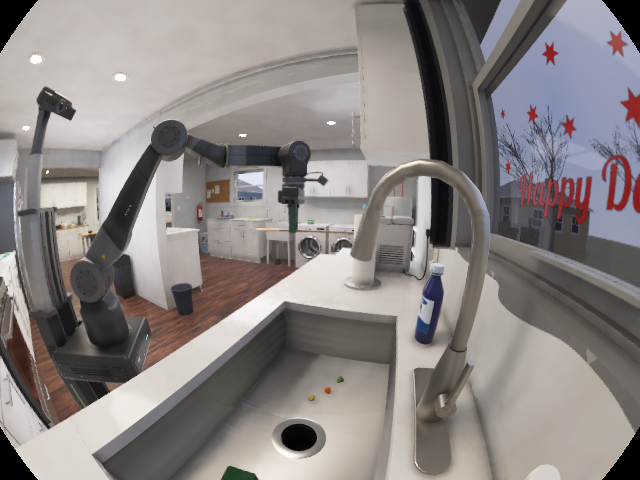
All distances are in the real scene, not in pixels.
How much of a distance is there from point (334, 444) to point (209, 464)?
295mm

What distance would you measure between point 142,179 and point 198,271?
280.4 cm

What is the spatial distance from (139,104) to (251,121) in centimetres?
155.1

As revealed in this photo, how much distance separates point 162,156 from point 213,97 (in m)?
1.68

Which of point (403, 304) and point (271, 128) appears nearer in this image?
point (403, 304)

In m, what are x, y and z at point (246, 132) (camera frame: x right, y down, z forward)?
(-1.179, -1.724, 3.164)

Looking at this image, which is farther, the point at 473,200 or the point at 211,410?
the point at 211,410

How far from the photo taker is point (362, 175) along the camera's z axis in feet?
12.97

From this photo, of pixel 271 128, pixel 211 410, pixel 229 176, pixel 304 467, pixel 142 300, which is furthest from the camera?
pixel 229 176

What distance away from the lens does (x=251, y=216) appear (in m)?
5.16

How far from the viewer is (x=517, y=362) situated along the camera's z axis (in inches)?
7.31

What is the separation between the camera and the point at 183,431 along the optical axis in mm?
278

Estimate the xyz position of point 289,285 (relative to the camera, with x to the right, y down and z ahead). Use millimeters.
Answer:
(-125, 186, 895)

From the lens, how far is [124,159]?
7.219ft

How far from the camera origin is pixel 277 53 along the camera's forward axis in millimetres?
1242

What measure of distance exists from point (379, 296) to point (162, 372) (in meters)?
0.72

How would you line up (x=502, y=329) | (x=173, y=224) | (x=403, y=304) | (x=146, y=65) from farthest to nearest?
1. (x=173, y=224)
2. (x=146, y=65)
3. (x=403, y=304)
4. (x=502, y=329)

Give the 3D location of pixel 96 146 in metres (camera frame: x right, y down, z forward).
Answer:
(-3.880, -1.623, 2.219)

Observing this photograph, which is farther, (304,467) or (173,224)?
(173,224)

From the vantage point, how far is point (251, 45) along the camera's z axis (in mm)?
1105

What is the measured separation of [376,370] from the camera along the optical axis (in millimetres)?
645

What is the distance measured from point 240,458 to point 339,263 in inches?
41.55

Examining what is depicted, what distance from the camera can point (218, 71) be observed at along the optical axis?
137.7cm
